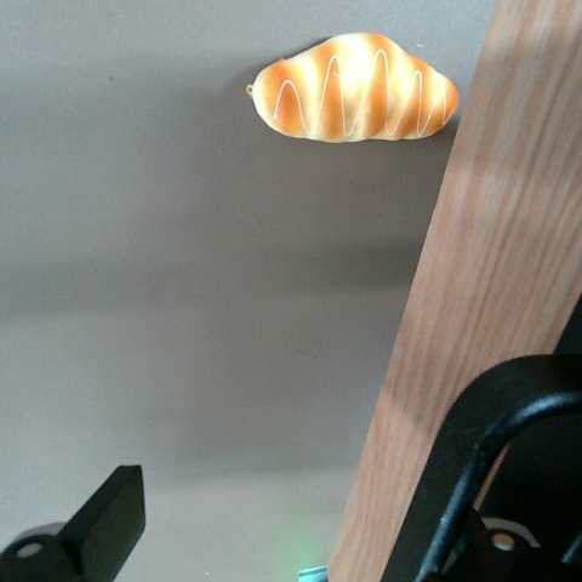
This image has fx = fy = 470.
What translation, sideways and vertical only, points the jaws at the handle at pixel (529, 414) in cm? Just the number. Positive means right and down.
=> (5.7, -3.8)
